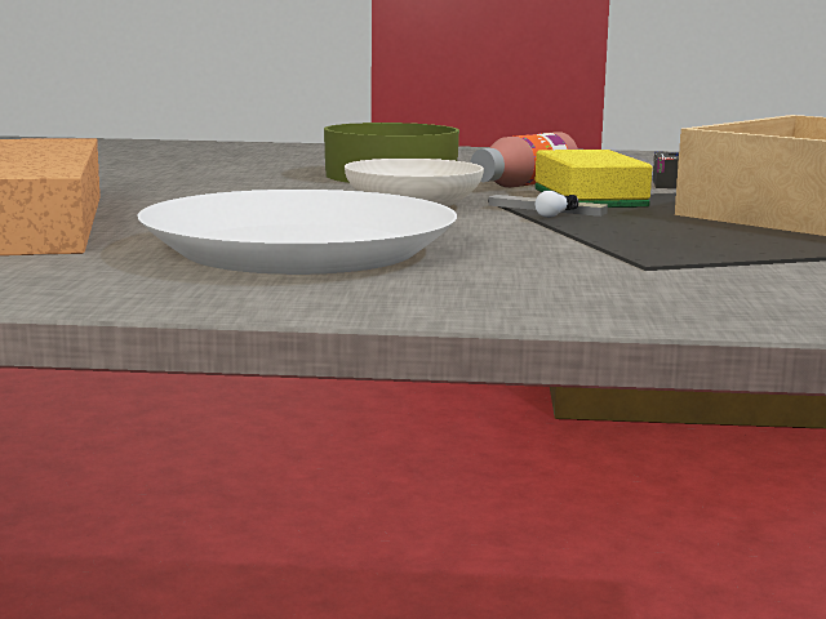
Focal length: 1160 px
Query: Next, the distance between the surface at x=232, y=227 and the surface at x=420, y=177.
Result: 15 centimetres.
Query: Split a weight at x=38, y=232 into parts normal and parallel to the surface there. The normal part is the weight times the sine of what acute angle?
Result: 0°.
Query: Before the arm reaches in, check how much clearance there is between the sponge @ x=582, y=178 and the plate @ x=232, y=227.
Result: 16 centimetres.
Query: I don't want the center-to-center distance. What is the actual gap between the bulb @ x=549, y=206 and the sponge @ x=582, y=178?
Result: 3 centimetres.
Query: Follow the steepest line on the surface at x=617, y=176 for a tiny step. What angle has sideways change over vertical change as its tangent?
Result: 0°.
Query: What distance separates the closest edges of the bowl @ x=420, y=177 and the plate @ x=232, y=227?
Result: 4 centimetres.
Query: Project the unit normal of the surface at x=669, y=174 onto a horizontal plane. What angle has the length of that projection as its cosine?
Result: 0°.
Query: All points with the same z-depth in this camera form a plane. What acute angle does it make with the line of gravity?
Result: 14°.
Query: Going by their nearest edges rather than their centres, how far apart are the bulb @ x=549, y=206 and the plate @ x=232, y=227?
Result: 11 centimetres.
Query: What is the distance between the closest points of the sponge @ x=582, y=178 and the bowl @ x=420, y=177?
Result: 7 centimetres.
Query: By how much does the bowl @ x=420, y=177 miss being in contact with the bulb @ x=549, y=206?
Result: 5 centimetres.
